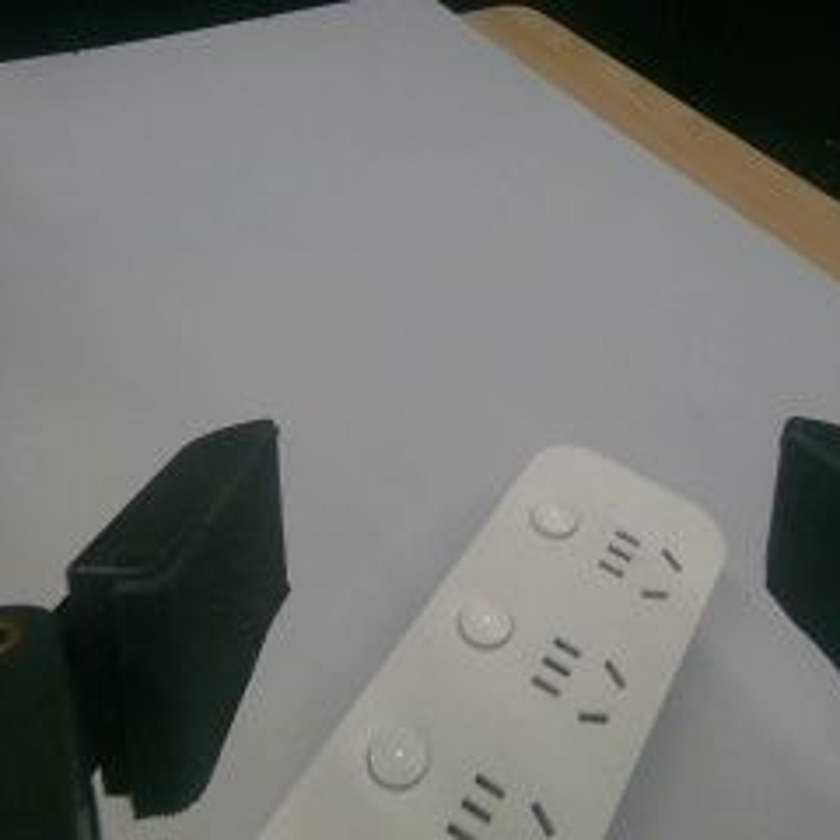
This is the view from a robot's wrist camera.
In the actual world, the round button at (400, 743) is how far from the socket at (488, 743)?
2.2 centimetres
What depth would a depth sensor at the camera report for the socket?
18.8 centimetres
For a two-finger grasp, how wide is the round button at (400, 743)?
1.4 centimetres
